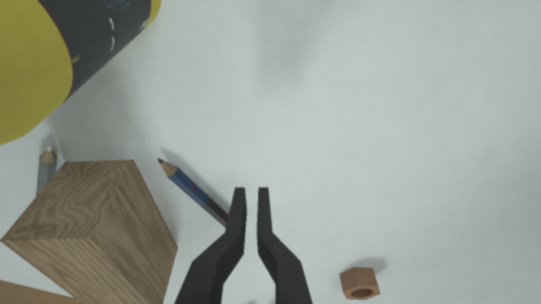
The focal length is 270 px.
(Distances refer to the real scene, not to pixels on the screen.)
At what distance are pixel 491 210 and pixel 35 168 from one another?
1.201 ft

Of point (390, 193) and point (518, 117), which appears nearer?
point (518, 117)

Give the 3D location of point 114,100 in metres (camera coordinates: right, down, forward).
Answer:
(-0.092, -0.030, 0.157)

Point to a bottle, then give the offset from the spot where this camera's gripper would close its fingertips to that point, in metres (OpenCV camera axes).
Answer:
[58, 51], offset (-0.038, -0.050, -0.090)

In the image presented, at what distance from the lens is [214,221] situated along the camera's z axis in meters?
0.238

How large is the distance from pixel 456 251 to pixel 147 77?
1.070 ft

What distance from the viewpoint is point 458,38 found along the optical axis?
0.445 ft

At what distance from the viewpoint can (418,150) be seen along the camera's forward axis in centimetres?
18.5

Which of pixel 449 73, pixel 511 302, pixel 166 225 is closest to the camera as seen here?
pixel 449 73

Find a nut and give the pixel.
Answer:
[357, 281]

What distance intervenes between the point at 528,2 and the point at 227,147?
0.571 ft

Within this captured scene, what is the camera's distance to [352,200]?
221 millimetres

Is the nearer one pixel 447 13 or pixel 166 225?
pixel 447 13

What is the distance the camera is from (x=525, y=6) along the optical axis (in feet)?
0.414

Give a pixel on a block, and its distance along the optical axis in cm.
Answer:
(97,235), 14.7 cm

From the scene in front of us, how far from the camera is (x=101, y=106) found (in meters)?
0.159

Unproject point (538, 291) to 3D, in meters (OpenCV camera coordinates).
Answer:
(0.353, 0.184, 0.351)

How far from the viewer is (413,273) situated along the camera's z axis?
0.310 metres

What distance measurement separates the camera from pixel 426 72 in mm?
147

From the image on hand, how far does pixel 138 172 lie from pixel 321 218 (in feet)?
0.506

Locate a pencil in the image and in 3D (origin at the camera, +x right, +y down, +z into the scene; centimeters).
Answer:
(194, 192), at (-5.6, 3.0, 19.8)
